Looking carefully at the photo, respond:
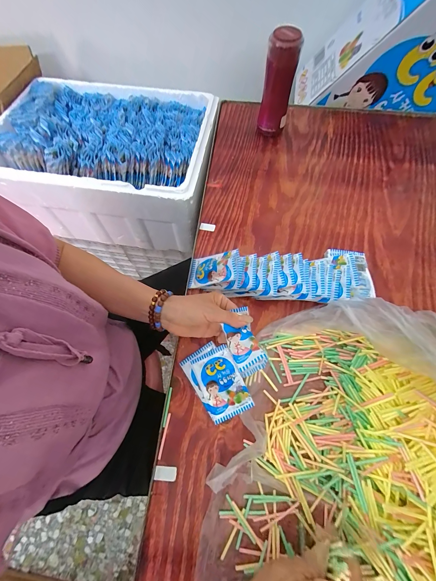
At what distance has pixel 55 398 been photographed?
219mm

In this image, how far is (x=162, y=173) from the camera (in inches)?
25.12

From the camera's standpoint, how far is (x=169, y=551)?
12.34 inches

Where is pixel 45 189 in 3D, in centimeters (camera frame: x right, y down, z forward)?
(-41.1, -24.1, 56.4)

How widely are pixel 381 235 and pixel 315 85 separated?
1.636ft

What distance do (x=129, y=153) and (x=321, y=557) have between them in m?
0.817

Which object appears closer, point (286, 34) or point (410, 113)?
point (286, 34)

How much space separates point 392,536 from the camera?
278 mm

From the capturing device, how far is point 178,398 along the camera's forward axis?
1.260 feet

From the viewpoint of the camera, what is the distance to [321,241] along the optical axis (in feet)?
1.650

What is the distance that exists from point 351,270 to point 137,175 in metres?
0.584

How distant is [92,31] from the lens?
105.8 cm

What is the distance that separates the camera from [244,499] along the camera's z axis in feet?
1.087

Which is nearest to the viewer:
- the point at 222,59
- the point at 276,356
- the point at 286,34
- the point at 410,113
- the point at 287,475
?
the point at 287,475

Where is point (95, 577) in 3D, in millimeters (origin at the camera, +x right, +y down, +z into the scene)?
(-387, 906, 749)

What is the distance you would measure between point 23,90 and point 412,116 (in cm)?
109.8

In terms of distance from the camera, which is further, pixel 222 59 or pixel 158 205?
pixel 222 59

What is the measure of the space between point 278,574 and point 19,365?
1.080ft

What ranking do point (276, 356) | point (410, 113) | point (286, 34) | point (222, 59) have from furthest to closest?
point (222, 59) → point (410, 113) → point (286, 34) → point (276, 356)

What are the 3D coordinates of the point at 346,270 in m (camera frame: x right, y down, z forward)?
(0.229, -0.036, 0.422)

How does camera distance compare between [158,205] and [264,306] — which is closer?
[264,306]

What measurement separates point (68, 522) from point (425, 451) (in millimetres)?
1086

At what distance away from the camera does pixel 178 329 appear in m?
0.352
